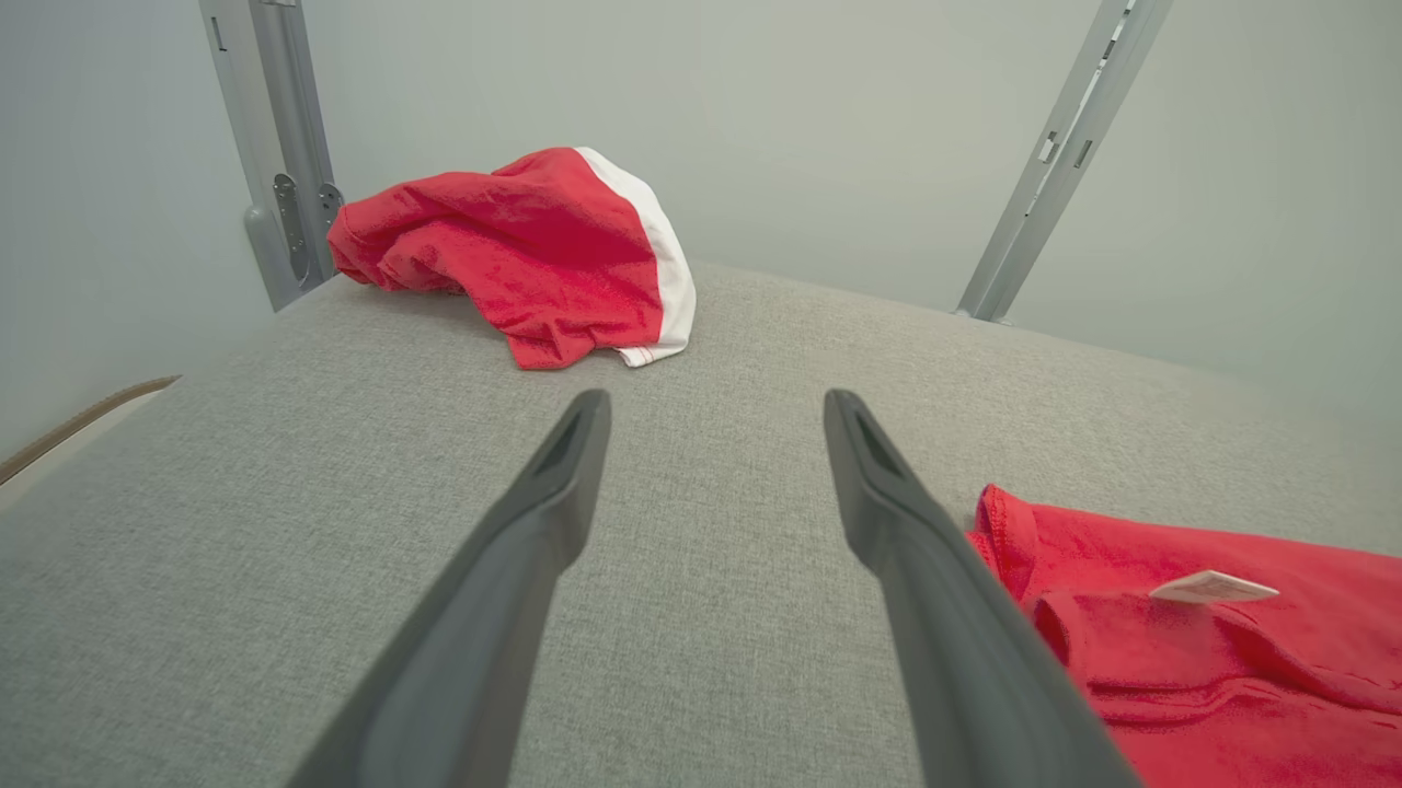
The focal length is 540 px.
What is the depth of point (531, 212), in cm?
31.5
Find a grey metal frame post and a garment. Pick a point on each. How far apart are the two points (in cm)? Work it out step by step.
Grey metal frame post: pixel (1112, 56), depth ≈ 61.0 cm
Garment: pixel (542, 236), depth ≈ 32.5 cm
Gap in the image plane ≈ 65.5 cm
Depth gap = 61.0 − 32.5 = 28.5 cm
Straight-line distance = √(gap in the image plane² + depth gap²) = √(65.5² + 28.5²) = 71.4 cm
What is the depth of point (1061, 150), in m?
0.671
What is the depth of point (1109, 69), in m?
0.618
